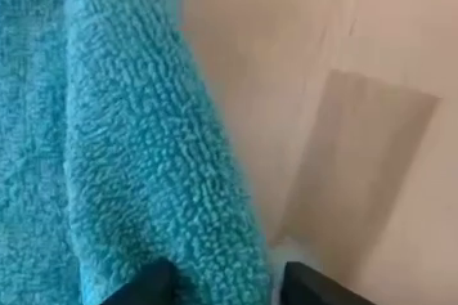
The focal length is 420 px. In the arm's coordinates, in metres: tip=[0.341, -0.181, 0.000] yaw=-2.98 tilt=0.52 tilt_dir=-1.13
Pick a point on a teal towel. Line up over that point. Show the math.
Teal towel: pixel (9, 162)
Spot straight below the gripper: (236, 282)
Gap right in the picture ~ -0.068 m
Gap up in the picture ~ 0.035 m
Picture right, in the arm's axes = (cos(yaw), sin(yaw)) = (cos(-2.98), sin(-2.98)) = (-0.987, -0.161)
Picture up, in the arm's axes = (-sin(yaw), cos(yaw)) = (0.161, -0.987)
Move = gap right * picture right + gap up * picture up = -0.068 * (-0.987, -0.161) + 0.035 * (0.161, -0.987) = (0.073, -0.024) m
New position = tip + move = (0.341, -0.181) + (0.073, -0.024) = (0.414, -0.205) m
Length of the move = sqrt(0.073**2 + (-0.024)**2) = 0.077 m
Lined up before the move (within 0.02 m)? 0.077 >= 0.02, so no
